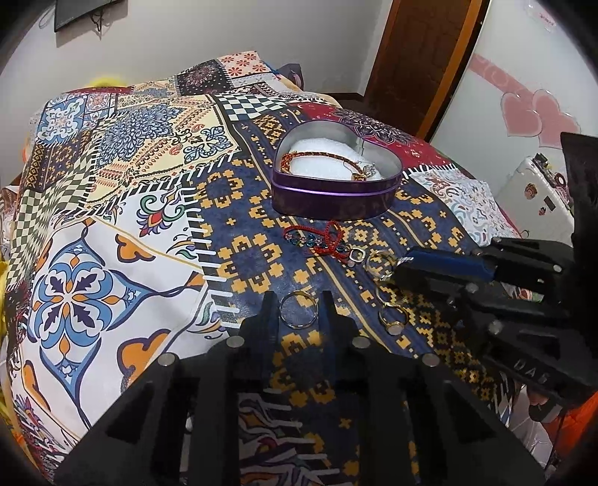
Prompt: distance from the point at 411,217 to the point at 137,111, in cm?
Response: 36.4 centimetres

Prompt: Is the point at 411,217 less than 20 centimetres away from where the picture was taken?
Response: yes

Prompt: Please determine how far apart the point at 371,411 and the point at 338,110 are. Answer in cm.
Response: 32.2 centimetres

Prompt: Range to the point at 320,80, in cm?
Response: 152.8 centimetres

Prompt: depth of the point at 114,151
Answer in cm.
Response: 18.8 centimetres

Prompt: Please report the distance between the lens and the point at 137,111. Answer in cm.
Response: 22.7 centimetres

